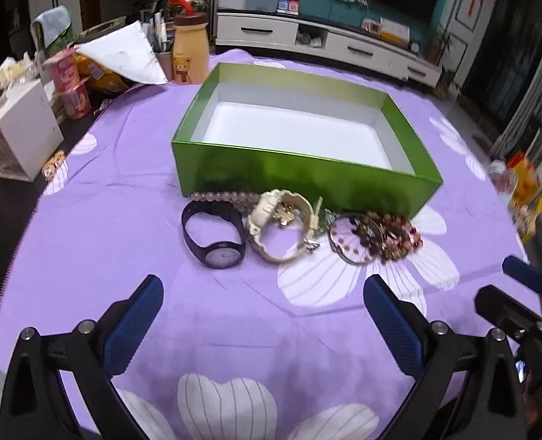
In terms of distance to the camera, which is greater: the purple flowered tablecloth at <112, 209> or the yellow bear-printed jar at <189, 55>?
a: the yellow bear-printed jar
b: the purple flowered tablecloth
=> a: the yellow bear-printed jar
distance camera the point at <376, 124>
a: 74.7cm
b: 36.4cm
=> b: 36.4cm
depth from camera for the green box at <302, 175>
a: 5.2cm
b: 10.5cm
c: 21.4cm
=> c: 21.4cm
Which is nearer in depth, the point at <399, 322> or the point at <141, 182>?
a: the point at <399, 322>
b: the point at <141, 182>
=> a: the point at <399, 322>
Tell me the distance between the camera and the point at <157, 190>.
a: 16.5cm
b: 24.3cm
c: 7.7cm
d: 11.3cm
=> b: 24.3cm
